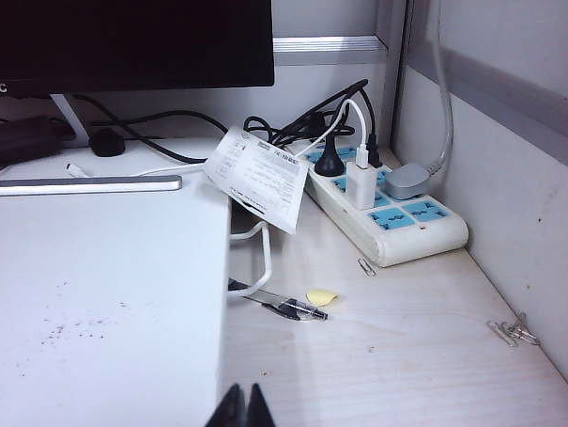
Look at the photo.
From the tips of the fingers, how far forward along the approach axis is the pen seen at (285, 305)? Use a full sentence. Along the gripper's pointing direction, the pen seen at (285, 305) lies ahead of the fingertips by 8.2 inches.
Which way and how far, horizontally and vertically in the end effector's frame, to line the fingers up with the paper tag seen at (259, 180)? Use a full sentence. The alignment correction needed for the paper tag seen at (259, 180) in gripper coordinates is 1.0 inches left and 4.2 inches down.
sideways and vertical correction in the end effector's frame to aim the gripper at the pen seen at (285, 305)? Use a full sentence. The alignment correction needed for the pen seen at (285, 305) in the end effector's frame is 0.2 inches right and 6.5 inches down.
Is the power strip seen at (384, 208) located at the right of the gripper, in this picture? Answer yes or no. yes
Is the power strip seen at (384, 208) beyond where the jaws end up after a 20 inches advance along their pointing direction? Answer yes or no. no
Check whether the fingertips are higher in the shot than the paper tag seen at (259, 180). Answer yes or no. No.
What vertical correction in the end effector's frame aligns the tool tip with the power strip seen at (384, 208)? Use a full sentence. For the arm to point straight at the power strip seen at (384, 208), its up/down shift in the end effector's frame is 5.2 inches down.
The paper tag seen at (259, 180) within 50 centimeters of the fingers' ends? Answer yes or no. yes
